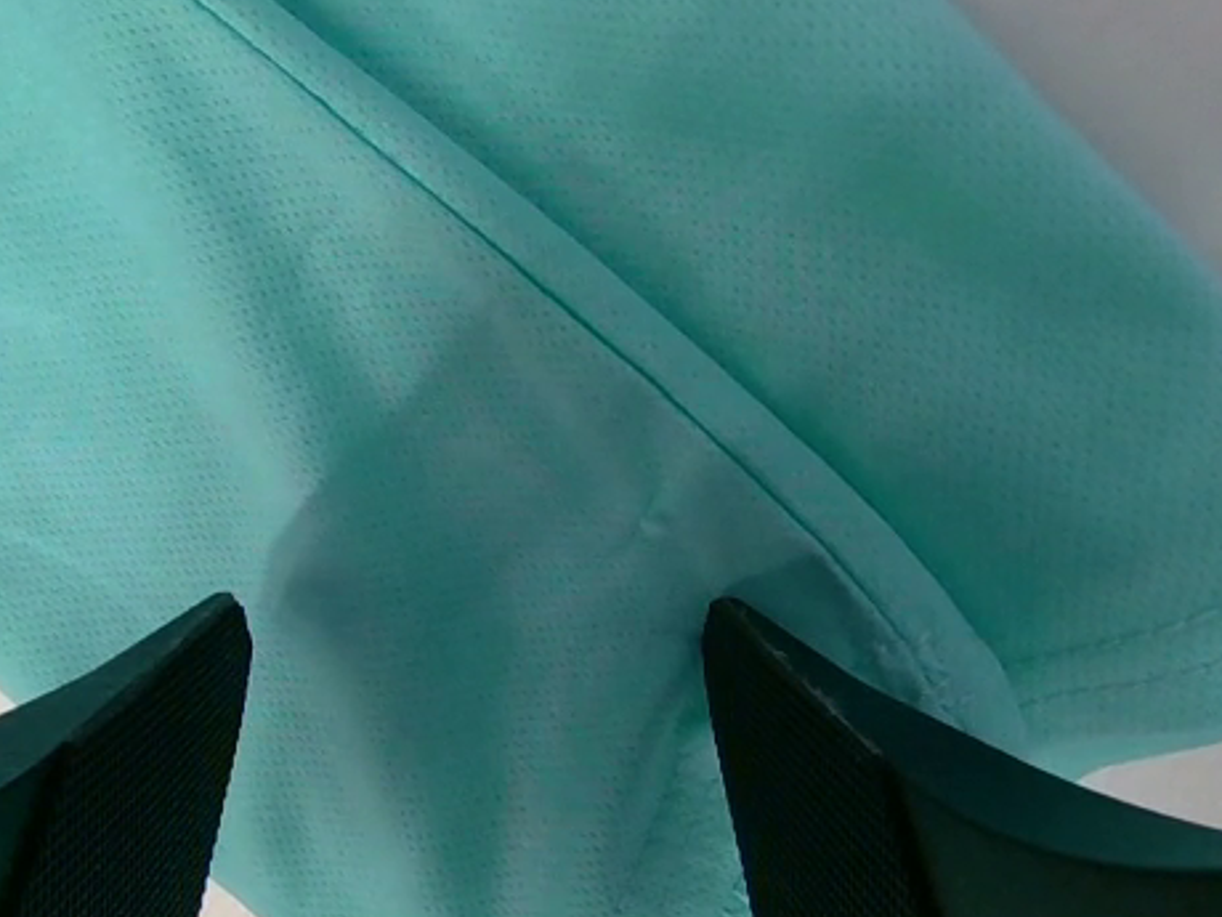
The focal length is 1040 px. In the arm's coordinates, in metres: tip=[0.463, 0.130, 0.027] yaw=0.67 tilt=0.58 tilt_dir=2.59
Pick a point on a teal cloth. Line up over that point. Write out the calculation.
Teal cloth: at (471, 261)
Going straight down, the gripper lands at: (470, 613)
Offset right in the picture ≈ 0.000 m
Offset up in the picture ≈ 0.050 m
Picture right, in the arm's axes = (cos(yaw), sin(yaw)) = (cos(0.67), sin(0.67)) = (0.784, 0.621)
Picture up, in the arm's axes = (-sin(yaw), cos(yaw)) = (-0.621, 0.784)
Move = offset right · picture right + offset up · picture up = 0.000 · (0.784, 0.621) + 0.050 · (-0.621, 0.784) = (-0.031, 0.039) m
New position = tip + move = (0.463, 0.130) + (-0.031, 0.039) = (0.432, 0.169) m
Distance to move = √((-0.031)² + 0.039²) = 0.050 m
Lined up already (within 0.02 m)? 0.050 ≥ 0.02, so no
